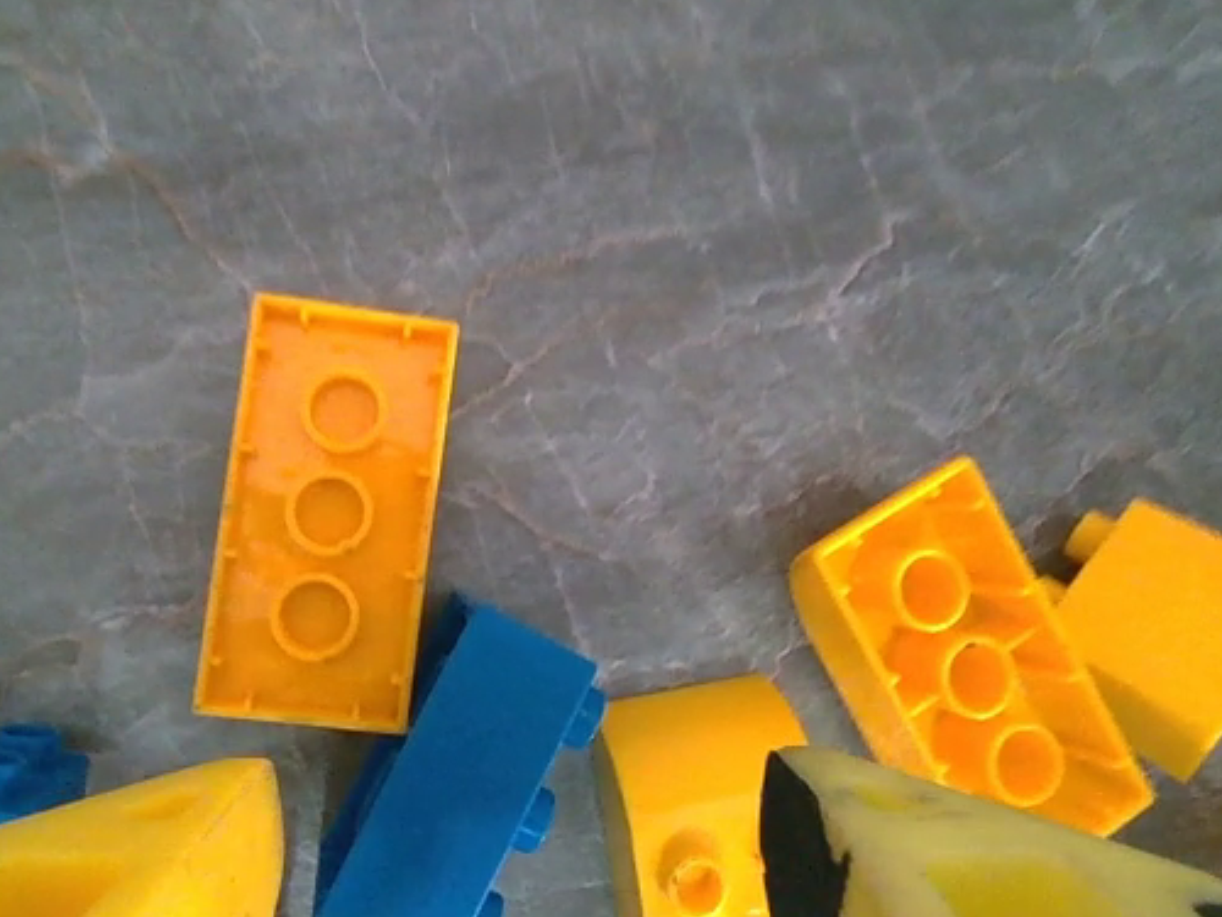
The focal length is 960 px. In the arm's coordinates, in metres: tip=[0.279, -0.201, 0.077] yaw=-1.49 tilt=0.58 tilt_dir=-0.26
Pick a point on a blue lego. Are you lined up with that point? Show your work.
Blue lego: at (448, 795)
Going straight down, the gripper lands at: (463, 729)
Error right in the image ≈ -0.002 m
Error up in the image ≈ -0.009 m
Image right, in the arm's axes = (cos(yaw), sin(yaw)) = (cos(-1.49), sin(-1.49)) = (0.081, -0.997)
Image up, in the arm's axes = (-sin(yaw), cos(yaw)) = (0.997, 0.081)
Move = error right * image right + error up * image up = -0.002 * (0.081, -0.997) + (-0.009) * (0.997, 0.081) = (-0.009, 0.001) m
New position = tip + move = (0.279, -0.201) + (-0.009, 0.001) = (0.270, -0.200) m
Distance to move = sqrt((-0.009)^2 + 0.001^2) = 0.009 m
Lined up (within 0.02 m)? 0.009 < 0.02, so yes
